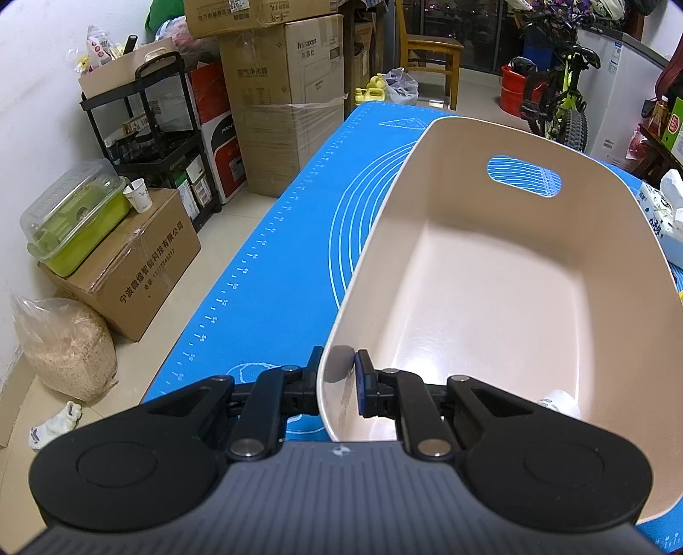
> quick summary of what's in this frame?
A black gripper is at the rim of a big beige plastic bin on a blue mat with white markings, in a cluttered room with cardboard boxes, a black shelf and a bicycle.
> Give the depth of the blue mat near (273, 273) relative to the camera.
28.7 cm
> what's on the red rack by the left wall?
The rack by the left wall is black, not red, and it has a cardboard box and assorted items on it.
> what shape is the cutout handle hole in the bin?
It's an elongated oval with rounded ends.
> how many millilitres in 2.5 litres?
2.5 litres is 2500 millilitres.
